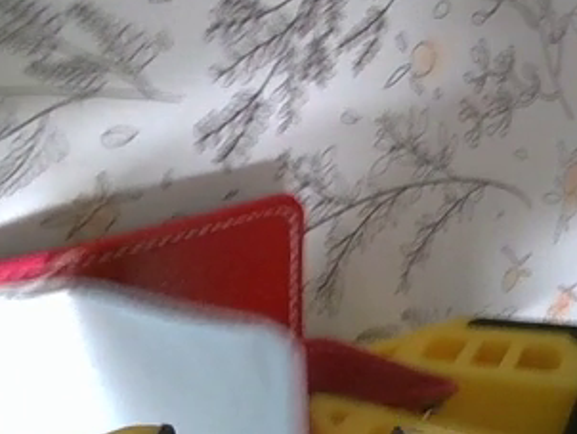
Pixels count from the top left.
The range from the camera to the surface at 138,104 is 14.0 centimeters.
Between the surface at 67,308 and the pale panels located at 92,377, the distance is 1.6 centimeters.
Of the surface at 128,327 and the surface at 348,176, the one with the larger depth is the surface at 348,176.
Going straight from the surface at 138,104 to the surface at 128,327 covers 4.2 centimeters.
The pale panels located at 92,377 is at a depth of 14.6 centimeters.
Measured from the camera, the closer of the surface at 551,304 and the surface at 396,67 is the surface at 396,67.
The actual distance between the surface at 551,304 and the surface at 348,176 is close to 12.2 centimeters.
